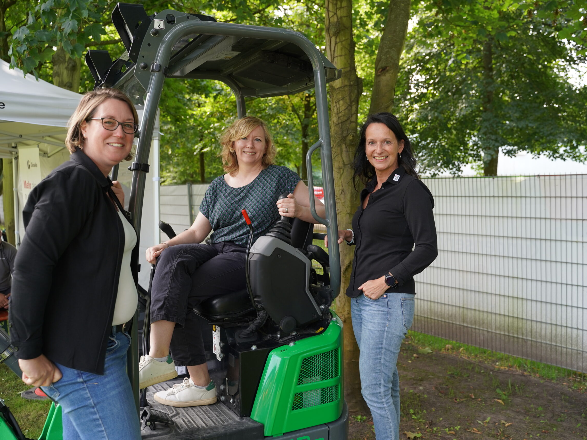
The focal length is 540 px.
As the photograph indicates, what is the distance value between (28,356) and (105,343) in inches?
8.5

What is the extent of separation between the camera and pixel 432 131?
1481 centimetres

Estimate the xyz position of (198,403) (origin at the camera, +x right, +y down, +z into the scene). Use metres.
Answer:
(-0.48, 0.93, 2.74)

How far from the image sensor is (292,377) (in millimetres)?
2495

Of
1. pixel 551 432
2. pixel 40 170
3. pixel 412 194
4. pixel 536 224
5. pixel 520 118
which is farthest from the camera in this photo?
pixel 520 118

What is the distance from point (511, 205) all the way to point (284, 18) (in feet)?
18.3

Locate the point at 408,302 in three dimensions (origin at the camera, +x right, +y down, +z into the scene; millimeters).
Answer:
(556, 397, 2562)

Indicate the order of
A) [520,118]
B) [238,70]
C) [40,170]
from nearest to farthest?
1. [238,70]
2. [40,170]
3. [520,118]

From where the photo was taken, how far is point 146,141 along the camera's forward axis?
203cm

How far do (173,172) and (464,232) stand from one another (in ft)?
65.4

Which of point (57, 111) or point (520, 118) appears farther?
point (520, 118)

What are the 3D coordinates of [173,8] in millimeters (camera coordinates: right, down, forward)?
(-1561, -2756, 7010)

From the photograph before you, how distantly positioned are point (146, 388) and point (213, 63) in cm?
180

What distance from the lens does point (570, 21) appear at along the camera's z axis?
38.3 feet

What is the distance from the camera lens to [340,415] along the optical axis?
268 cm

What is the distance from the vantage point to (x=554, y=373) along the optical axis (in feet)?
15.5

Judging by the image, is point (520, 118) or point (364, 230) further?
point (520, 118)

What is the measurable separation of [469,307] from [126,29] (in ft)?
14.2

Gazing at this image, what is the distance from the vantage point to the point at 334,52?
3.82 meters

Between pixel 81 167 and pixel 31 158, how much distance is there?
21.9 feet

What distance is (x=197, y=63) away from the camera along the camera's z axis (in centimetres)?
285

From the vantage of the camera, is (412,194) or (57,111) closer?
(412,194)

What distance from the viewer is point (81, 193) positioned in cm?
163
